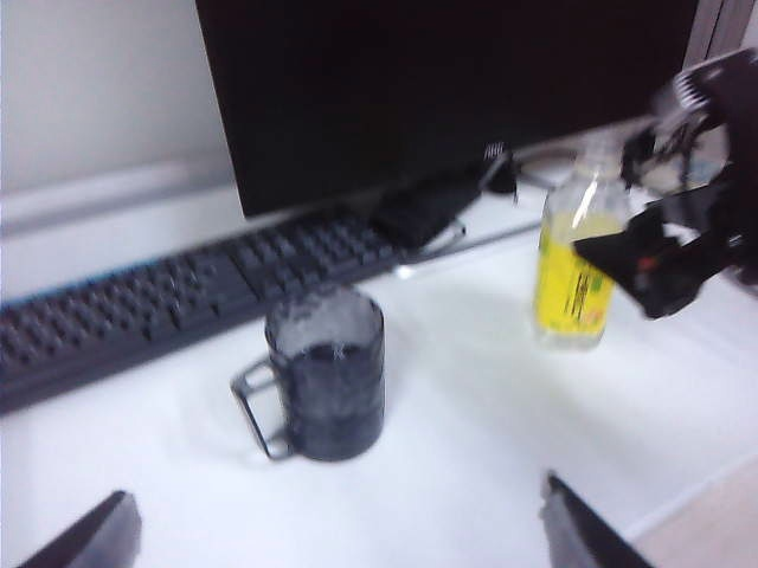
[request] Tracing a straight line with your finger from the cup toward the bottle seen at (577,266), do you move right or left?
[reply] Right.
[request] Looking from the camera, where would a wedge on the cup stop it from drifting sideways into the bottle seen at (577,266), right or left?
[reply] Right.
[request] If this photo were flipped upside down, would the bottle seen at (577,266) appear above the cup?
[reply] No.
